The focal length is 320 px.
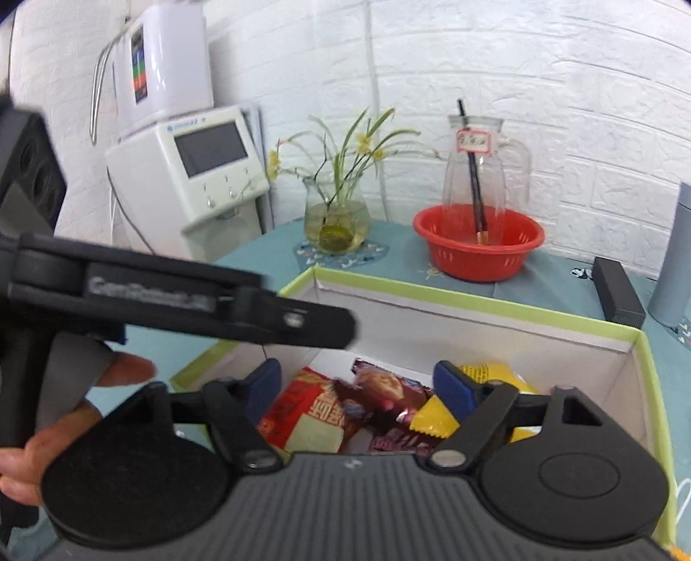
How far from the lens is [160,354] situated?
0.327 metres

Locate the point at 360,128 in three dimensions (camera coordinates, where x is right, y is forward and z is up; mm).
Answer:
(8, 537, 287)

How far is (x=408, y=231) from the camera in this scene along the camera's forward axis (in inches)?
22.58

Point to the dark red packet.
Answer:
[380,397]

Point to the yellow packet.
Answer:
(436, 414)

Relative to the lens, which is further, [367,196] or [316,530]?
[367,196]

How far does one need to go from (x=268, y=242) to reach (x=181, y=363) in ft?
1.068

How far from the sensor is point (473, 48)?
37.3 cm

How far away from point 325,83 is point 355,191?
0.249 meters

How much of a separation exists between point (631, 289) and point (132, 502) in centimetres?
48.2

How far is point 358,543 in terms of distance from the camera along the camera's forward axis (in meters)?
0.036

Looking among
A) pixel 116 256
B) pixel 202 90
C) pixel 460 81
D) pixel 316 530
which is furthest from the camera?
pixel 202 90

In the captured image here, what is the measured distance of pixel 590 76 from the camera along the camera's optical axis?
11.75 inches

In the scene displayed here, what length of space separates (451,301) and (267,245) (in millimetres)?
429

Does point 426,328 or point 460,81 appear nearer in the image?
point 426,328

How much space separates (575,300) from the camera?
350mm

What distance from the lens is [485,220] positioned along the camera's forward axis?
43.3 cm

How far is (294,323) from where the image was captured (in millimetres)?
113

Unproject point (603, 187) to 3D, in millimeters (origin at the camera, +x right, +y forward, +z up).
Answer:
(381, 371, 154)
